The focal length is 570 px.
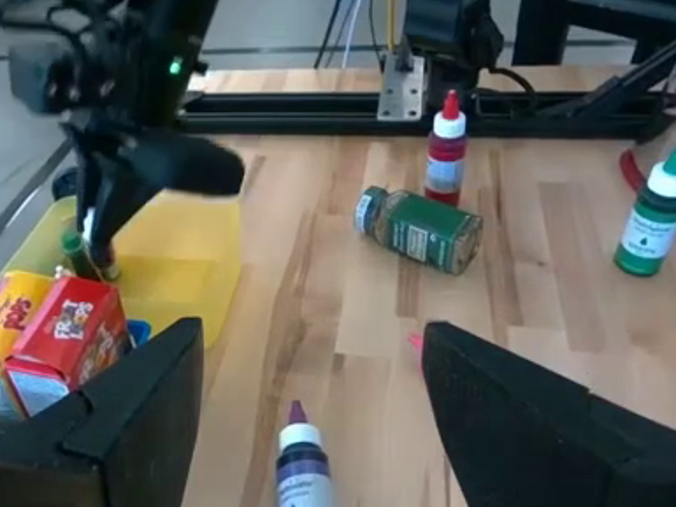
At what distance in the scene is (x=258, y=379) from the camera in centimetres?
47.3

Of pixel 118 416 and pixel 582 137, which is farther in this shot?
pixel 582 137

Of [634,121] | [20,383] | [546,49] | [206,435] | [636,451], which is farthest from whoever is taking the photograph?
[546,49]

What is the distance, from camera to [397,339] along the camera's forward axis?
50.2cm

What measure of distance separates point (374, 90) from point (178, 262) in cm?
38.8

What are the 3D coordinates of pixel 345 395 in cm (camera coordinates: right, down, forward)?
(0.4, 11.3, 46.1)

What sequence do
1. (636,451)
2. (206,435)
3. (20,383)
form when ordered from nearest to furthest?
(636,451) < (20,383) < (206,435)

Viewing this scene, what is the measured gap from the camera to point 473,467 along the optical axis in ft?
0.30

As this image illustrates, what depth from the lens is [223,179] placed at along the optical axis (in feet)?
1.18

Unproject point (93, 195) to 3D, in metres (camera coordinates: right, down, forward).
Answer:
(-0.171, -0.041, 0.378)

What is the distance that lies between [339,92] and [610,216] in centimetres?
37.3

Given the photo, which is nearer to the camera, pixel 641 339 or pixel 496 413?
pixel 496 413

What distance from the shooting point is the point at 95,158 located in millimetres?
352

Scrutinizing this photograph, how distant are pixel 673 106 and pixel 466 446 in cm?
57.3

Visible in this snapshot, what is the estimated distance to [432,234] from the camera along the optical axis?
0.51 meters

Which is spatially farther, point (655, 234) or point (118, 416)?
point (655, 234)

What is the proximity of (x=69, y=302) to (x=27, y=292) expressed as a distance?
3.5 cm

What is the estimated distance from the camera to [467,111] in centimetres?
70.2

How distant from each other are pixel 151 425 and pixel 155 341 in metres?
0.02

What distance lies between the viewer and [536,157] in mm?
706

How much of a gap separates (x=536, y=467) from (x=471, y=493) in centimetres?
2.0

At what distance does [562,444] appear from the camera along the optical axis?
69 millimetres

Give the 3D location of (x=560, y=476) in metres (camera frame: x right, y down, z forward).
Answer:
(0.026, 0.026, 0.070)
